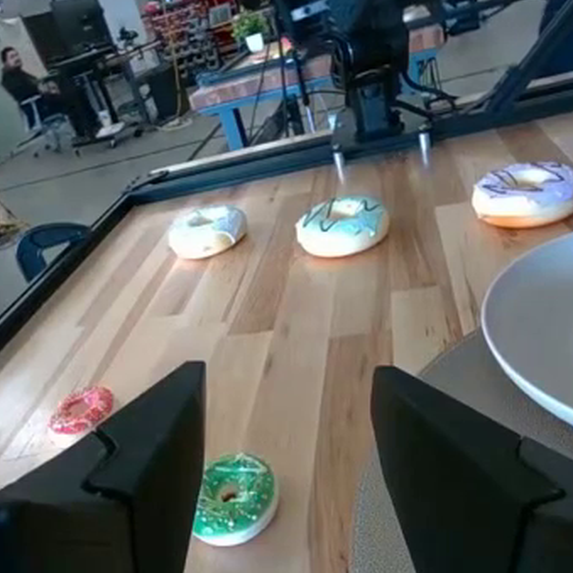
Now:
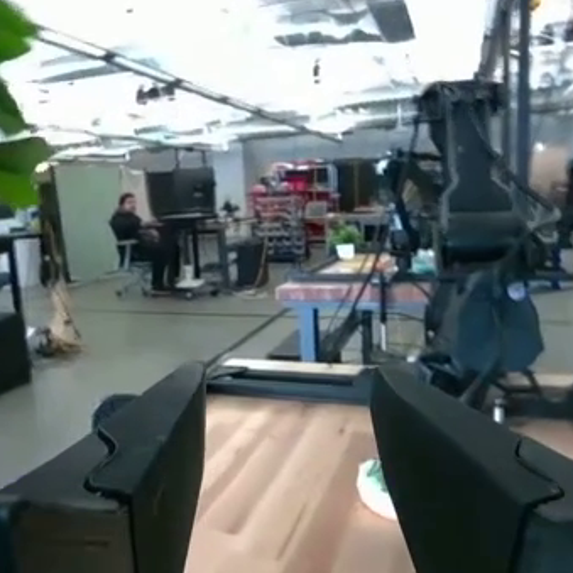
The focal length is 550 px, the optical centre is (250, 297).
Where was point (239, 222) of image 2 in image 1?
[141, 49]
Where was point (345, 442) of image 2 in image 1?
[277, 206]
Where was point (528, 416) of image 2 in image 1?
[454, 136]
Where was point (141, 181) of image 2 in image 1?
[20, 29]
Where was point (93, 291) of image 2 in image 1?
[13, 165]
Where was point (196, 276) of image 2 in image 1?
[115, 120]
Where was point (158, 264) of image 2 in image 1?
[71, 114]
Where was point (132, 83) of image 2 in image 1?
out of view
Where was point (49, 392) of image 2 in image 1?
[2, 276]
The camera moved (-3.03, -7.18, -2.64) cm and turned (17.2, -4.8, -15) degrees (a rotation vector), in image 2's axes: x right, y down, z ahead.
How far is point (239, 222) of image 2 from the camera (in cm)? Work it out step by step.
Match in image 1: (141, 49)
Lens distortion: small
With the camera's turn undone = (141, 49) rotated by (-17.2, 4.8, 15) degrees = (236, 217)
Parallax in y = 217 - 222 = -5 px, too small to triangulate
Depth by eye ≈ 513.7 cm
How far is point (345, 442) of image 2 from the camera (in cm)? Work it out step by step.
Match in image 1: (277, 206)
Lens distortion: small
With the camera's turn undone = (277, 206) rotated by (-17.2, 4.8, 15) degrees = (324, 387)
Parallax in y = 387 - 442 = -55 px
Pixels from centre = 387 - 297 = 90 px
Depth = (focal length × move down - pixels from centre × move ahead) / parallax = (550 × (-7.18) - 90 × (-2.64)) / (-55) = (-3949 - (-237.6)) / (-55) = -3711.4 / (-55) = 67.5 cm
